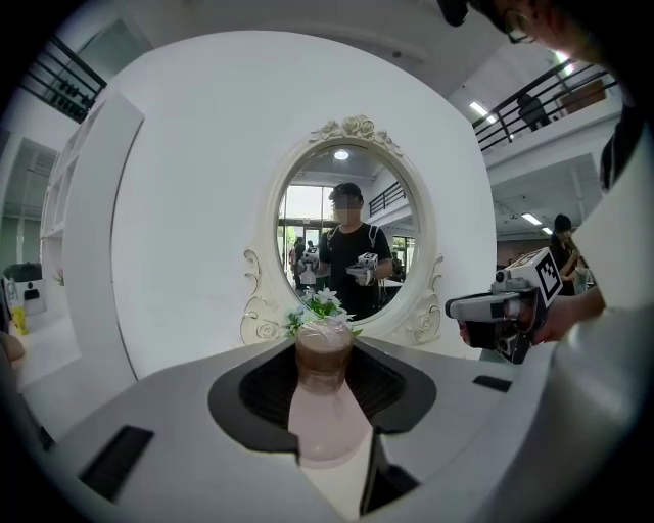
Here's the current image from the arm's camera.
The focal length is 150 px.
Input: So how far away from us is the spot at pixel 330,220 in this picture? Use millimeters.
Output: The camera is 458 mm from the spot at pixel 330,220.
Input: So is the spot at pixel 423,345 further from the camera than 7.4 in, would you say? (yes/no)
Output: yes
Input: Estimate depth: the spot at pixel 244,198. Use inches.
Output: The depth is 15.3 in.
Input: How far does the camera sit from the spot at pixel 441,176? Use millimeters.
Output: 456 mm, roughly.
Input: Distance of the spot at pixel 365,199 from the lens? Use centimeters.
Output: It's roughly 46.5 cm from the lens.
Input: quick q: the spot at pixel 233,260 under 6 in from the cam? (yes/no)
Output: no
